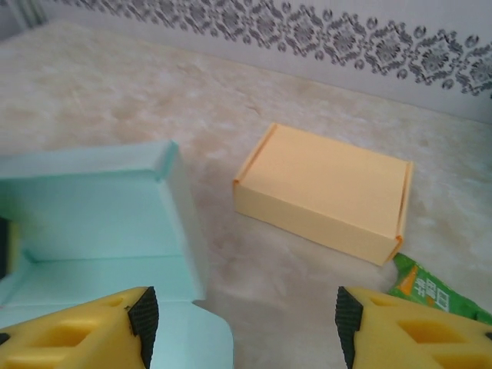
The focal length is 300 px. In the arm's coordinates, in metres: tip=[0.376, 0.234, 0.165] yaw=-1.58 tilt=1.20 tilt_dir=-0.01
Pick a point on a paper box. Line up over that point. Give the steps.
Paper box: at (104, 215)
Spot straight below the gripper: below the image
Offset right in the image: about -0.091 m
Offset up in the image: about 0.081 m
Image right, in the arm's axes = (cos(yaw), sin(yaw)) = (cos(-1.58), sin(-1.58)) = (-0.009, -1.000)
Image up, in the arm's axes = (-sin(yaw), cos(yaw)) = (1.000, -0.009)
Move = offset right * image right + offset up * image up = -0.091 * (-0.009, -1.000) + 0.081 * (1.000, -0.009) = (0.082, 0.090) m
Goal = tip + move = (0.376, 0.234) + (0.082, 0.090) = (0.458, 0.324) m
Distance to move = sqrt(0.082^2 + 0.090^2) = 0.122 m
Lined up already (within 0.02 m)? 0.122 >= 0.02, so no
